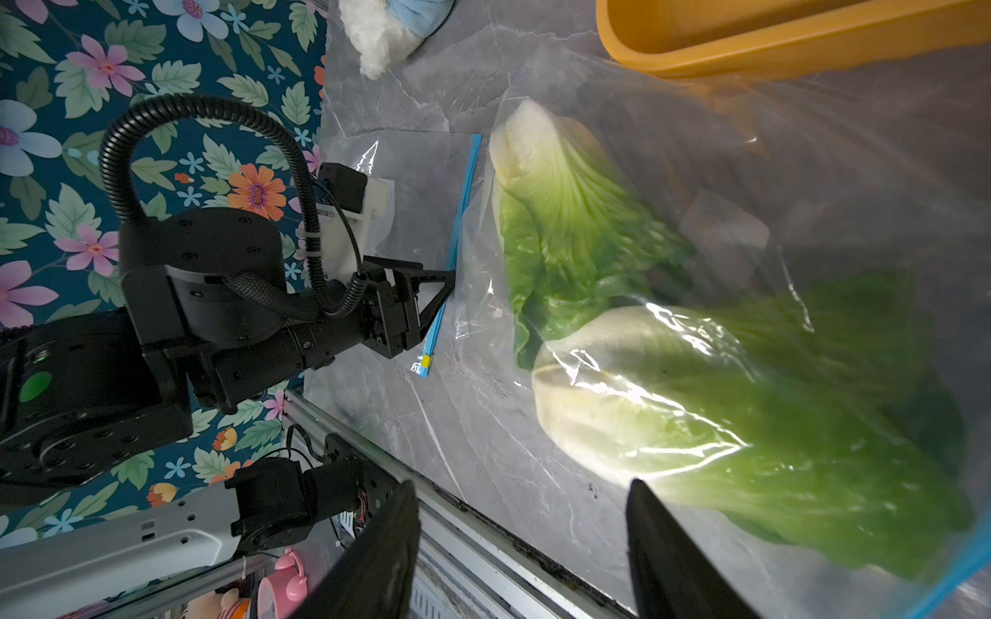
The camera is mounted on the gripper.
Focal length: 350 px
<question>Trimming the image from the top edge downward, which of the blue zip strip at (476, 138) or the cabbage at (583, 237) stays visible longer?
A: the cabbage
B: the blue zip strip</question>
<answer>A</answer>
<question>A laser rangefinder at the camera fires one pulse that strikes both the cabbage and the blue zip strip. Does the reflection off the cabbage come back later?
A: no
B: yes</question>
<answer>A</answer>
<question>To stretch a string straight from the camera to one object, which needs the longer string, the blue zip strip or the cabbage?
A: the blue zip strip
B: the cabbage</question>
<answer>A</answer>
